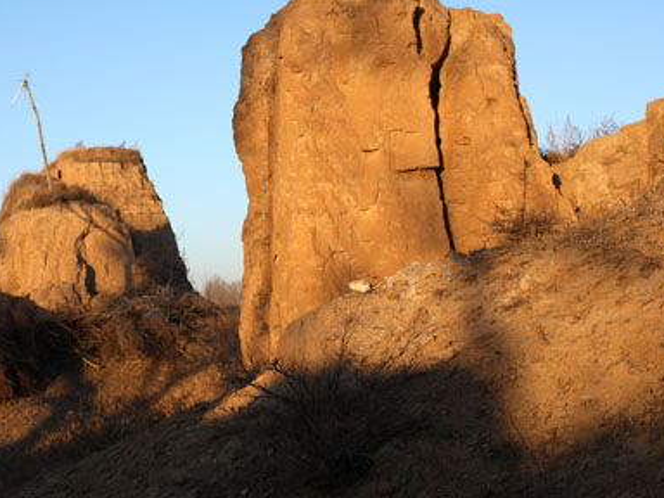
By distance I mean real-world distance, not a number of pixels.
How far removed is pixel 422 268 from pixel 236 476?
242cm

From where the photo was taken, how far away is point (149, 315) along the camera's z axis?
50.6ft

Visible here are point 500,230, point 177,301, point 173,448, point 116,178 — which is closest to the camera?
point 173,448

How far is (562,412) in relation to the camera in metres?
4.66

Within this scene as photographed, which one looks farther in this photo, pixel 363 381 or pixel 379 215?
pixel 379 215

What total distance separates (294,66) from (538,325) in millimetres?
4716

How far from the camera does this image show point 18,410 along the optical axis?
12.8 metres

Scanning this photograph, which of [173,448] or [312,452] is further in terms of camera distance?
[173,448]

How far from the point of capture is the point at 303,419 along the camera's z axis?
16.0ft

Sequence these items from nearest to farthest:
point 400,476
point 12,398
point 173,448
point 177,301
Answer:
point 400,476, point 173,448, point 12,398, point 177,301

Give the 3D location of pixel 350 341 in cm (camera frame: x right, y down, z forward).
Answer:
(11, 60, 614)

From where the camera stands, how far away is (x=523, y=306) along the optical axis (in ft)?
19.0

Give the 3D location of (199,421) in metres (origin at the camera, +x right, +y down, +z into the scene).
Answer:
(-0.88, 1.14, 6.19)

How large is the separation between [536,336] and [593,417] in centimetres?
87

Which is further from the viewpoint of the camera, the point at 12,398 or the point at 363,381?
the point at 12,398

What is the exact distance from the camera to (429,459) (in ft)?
15.1

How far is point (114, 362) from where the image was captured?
49.1ft

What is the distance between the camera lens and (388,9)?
913 cm

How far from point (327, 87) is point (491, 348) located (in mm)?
4435

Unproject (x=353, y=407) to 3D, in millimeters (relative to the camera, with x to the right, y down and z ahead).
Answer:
(103, 825, 4982)

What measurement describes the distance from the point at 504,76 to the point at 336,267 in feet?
7.84

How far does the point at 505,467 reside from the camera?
14.5 ft

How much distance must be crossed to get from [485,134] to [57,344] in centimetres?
884
